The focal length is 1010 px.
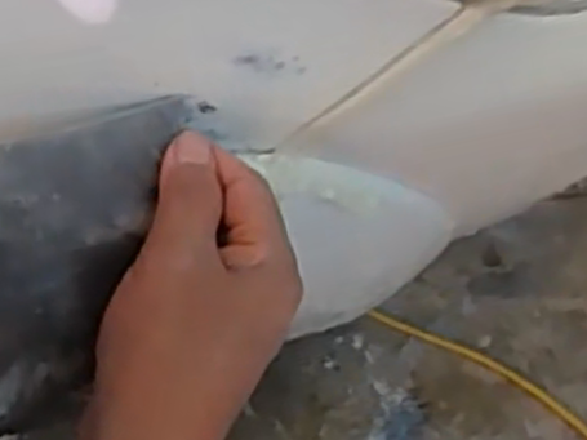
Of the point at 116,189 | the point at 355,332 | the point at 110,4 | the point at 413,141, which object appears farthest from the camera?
the point at 355,332

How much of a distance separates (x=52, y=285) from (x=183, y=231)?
52mm

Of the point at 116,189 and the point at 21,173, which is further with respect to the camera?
the point at 116,189

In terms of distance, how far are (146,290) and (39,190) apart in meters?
0.053

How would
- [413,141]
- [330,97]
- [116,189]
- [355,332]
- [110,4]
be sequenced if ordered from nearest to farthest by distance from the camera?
1. [110,4]
2. [116,189]
3. [330,97]
4. [413,141]
5. [355,332]

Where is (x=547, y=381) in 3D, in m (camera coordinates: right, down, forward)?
(0.342, 0.218, 1.446)

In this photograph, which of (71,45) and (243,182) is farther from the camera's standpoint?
(243,182)

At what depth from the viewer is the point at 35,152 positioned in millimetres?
351

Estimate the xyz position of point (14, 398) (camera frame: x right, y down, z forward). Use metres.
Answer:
(-0.100, 0.064, 0.357)

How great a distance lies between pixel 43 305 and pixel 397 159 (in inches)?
9.41

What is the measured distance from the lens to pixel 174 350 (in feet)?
1.151

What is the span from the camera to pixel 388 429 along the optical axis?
140.8 cm

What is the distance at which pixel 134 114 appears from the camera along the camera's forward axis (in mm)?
386

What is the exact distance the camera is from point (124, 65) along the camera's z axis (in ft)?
1.222

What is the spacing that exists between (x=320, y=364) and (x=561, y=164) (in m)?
0.788

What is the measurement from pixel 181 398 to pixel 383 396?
1.097 meters

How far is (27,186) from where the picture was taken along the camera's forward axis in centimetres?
35.1

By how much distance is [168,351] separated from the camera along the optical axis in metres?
0.351

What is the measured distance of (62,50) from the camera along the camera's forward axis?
0.353 metres

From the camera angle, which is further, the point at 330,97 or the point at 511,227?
the point at 511,227

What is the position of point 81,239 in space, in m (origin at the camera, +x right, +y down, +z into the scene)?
(-0.079, 0.007, 0.373)

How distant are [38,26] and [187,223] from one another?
9.0cm

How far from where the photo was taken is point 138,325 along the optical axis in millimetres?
353
